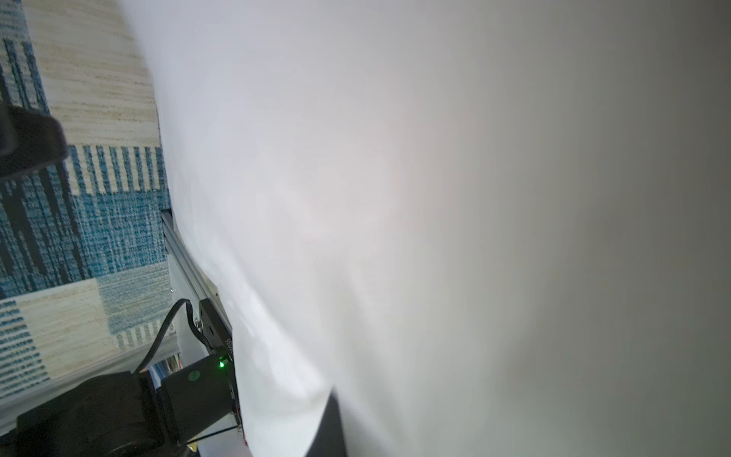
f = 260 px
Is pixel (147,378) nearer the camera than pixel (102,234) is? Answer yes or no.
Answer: yes
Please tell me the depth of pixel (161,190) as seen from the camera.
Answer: about 44.8 cm
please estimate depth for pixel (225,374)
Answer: about 27.8 cm
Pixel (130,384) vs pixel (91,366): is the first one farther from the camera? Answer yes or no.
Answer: no
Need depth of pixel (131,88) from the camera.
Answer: about 36.6 cm
